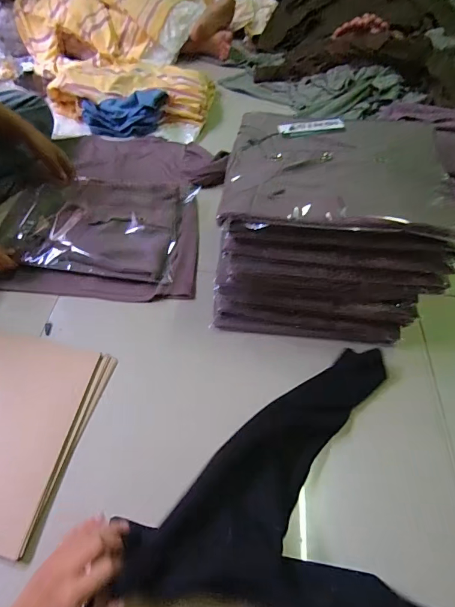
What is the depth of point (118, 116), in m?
0.917
